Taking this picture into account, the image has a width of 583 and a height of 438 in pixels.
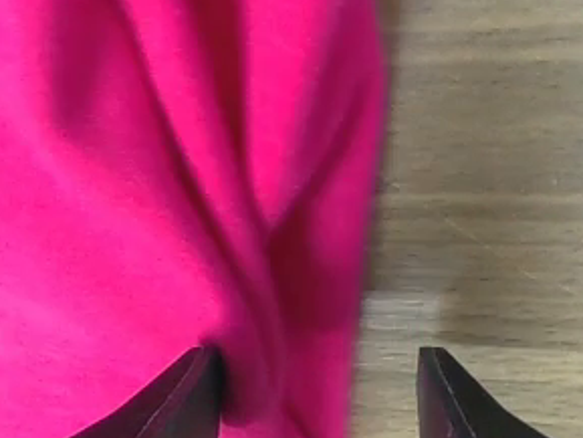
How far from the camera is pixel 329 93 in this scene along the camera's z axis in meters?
0.130

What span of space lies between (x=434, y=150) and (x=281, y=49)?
32mm

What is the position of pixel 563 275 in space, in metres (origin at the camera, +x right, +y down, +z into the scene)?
(0.050, 0.010, 0.141)

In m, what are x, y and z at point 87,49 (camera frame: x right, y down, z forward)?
(-0.032, -0.027, 0.131)

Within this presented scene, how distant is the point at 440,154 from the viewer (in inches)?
5.40

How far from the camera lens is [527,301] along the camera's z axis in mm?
146

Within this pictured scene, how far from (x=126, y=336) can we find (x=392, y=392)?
57 millimetres

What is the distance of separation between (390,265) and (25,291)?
0.070 m

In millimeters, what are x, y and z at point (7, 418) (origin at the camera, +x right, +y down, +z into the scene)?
(-61, 43, 173)

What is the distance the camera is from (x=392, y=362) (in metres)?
0.163

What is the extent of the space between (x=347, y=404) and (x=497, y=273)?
4.6 cm

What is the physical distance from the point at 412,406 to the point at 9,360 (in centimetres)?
8.4

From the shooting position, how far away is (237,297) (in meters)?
0.143

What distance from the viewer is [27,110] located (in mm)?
134

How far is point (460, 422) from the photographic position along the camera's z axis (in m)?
0.101

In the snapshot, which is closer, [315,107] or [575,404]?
[315,107]

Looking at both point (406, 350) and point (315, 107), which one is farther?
point (406, 350)

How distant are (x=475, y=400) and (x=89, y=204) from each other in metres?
0.074

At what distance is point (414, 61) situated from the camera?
131mm

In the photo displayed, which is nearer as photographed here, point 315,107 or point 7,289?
point 315,107

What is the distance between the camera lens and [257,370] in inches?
5.87
